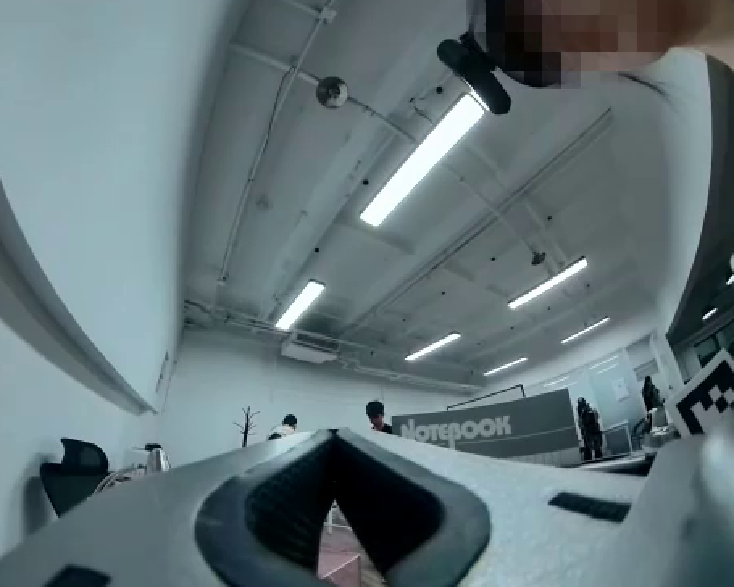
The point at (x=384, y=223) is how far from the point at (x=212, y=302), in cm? 280.6 centimeters
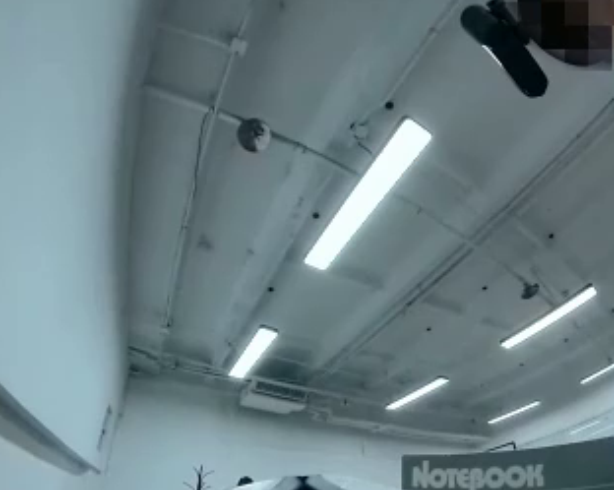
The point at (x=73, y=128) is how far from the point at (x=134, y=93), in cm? 66.0 centimeters
